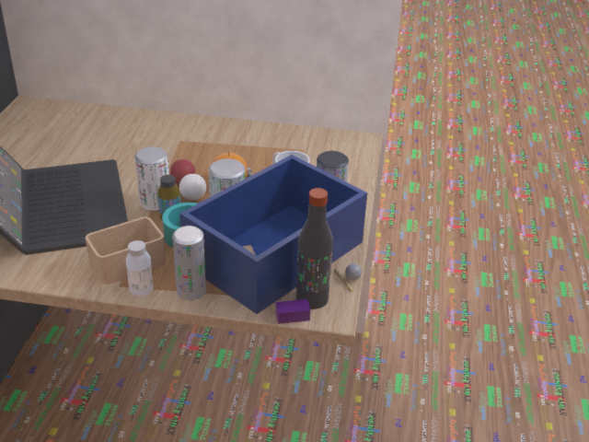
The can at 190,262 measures 0.05m across.
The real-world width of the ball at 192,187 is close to 0.05m.
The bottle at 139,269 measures 0.04m across.
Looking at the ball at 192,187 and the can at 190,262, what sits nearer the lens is the can.
